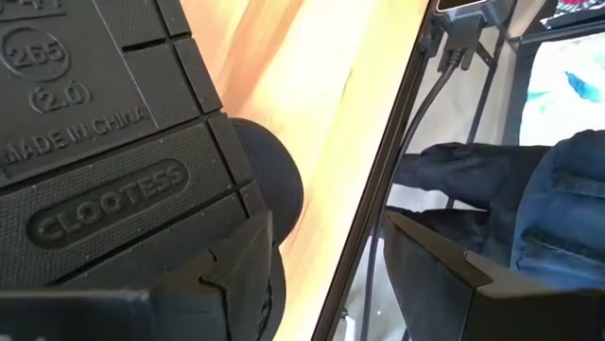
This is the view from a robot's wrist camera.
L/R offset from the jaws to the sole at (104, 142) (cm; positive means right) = -7.1
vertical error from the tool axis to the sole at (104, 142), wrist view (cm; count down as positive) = -3.3
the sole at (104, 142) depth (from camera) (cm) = 9.2
